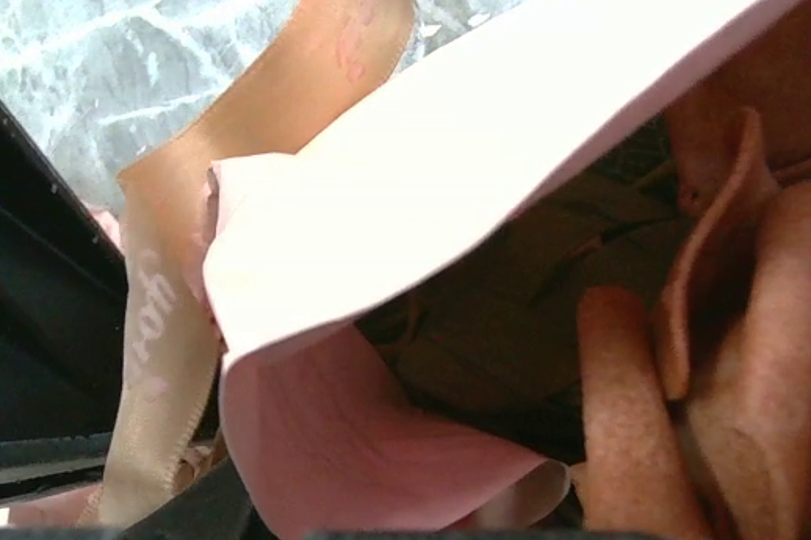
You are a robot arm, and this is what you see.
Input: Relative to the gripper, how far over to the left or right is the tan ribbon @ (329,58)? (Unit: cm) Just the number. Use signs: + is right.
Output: 0.6
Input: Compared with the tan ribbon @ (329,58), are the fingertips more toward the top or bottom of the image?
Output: bottom
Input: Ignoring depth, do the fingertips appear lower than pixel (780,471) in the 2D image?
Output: no
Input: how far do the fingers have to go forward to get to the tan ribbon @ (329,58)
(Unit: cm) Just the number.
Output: 4.0
